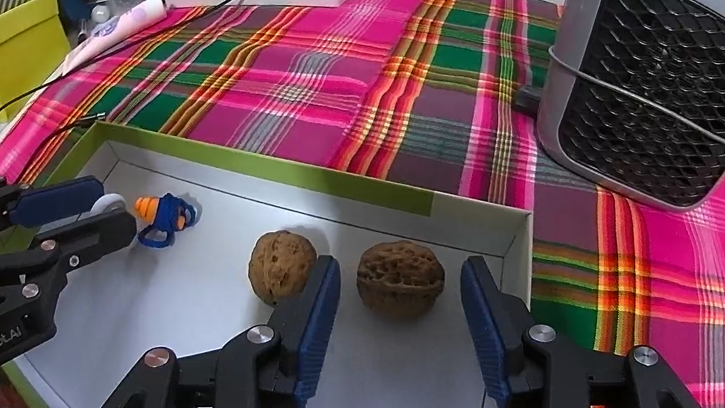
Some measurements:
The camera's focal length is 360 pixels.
To be horizontally centred in the photo, the grey fan heater at (661, 77) would need to move left.
For the grey fan heater at (661, 77) to get to the lighter walnut at (282, 266), it must be dragged across the image to the left.
In this photo, the way the dark walnut at (400, 280) must go, left or right, to reach the lighter walnut at (282, 266) is left.
For the dark walnut at (400, 280) versus the grey fan heater at (661, 77) in the camera frame, the vertical direction is down.
Toward the lighter walnut at (282, 266), the grey fan heater at (661, 77) must move in the image in this vertical direction: down.
